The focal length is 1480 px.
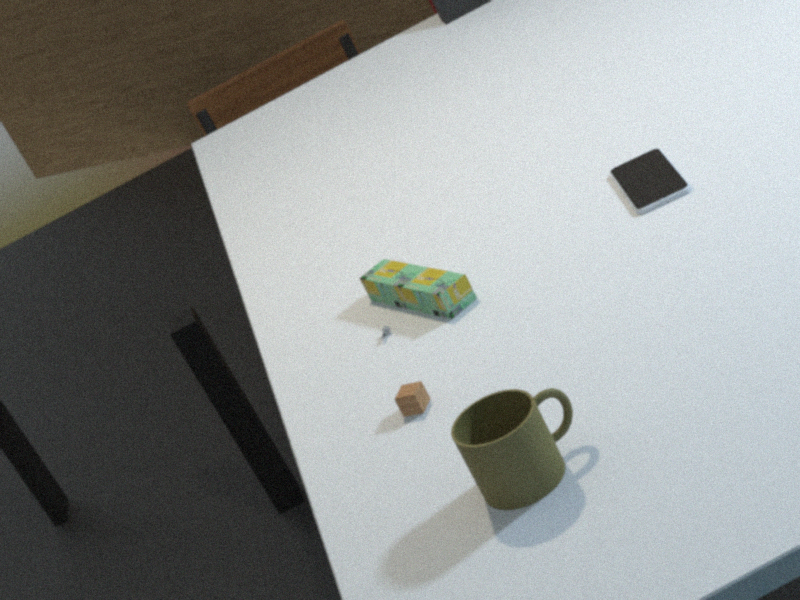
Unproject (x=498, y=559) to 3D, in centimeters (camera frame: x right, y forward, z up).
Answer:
(9.4, 142.4, -24.9)

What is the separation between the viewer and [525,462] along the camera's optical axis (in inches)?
57.35

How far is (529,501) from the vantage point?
4.836ft

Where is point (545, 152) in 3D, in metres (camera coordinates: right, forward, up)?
(0.216, 2.203, 0.219)

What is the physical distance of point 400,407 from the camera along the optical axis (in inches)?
67.83

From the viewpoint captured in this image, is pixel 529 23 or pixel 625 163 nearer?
pixel 625 163

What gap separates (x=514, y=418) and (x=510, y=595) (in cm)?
22.0

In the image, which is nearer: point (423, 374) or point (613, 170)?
point (423, 374)

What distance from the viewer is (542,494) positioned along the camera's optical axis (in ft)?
4.837

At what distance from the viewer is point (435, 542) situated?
1493 mm

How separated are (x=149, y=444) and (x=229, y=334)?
1.685ft

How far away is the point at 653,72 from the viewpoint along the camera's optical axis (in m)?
2.280

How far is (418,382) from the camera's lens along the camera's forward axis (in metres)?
1.726

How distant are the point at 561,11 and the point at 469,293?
0.997 meters

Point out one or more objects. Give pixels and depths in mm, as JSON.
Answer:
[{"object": "mug", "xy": [514, 456], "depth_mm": 1451}, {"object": "phone", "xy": [649, 181], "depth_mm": 1949}]

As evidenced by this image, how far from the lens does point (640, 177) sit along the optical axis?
197.1 cm

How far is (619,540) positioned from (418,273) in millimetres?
658

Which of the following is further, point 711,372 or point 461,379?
point 461,379
